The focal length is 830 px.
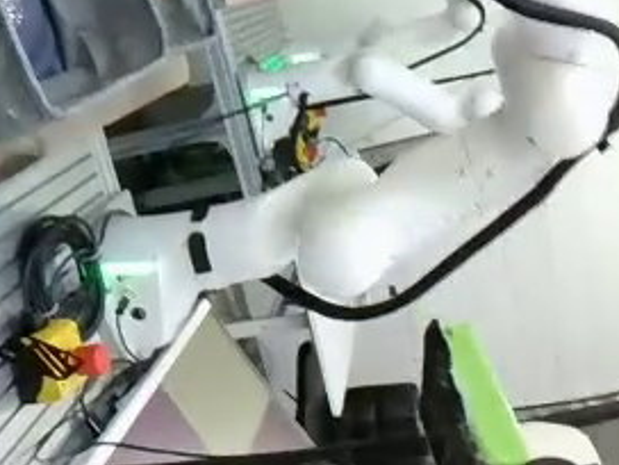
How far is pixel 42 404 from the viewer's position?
3.034 ft

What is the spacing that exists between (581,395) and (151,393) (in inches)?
136.09

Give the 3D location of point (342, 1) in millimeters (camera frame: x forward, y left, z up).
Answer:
(3683, -169, 1047)

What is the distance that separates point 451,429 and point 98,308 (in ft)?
3.18

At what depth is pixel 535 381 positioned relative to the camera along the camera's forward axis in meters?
4.08

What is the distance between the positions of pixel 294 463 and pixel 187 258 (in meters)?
0.43

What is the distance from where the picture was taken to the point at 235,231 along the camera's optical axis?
3.561 ft

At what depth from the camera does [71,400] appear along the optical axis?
993mm

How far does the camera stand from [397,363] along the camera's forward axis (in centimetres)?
396.6

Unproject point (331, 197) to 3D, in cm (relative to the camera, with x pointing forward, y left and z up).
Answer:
(106.7, -2.9, 4.5)

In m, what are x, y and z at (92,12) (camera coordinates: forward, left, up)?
(0.810, 0.222, 0.227)

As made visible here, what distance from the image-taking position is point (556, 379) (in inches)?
159.55

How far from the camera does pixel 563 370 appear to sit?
4028mm

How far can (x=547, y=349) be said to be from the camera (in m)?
4.00

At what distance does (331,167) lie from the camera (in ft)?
3.62
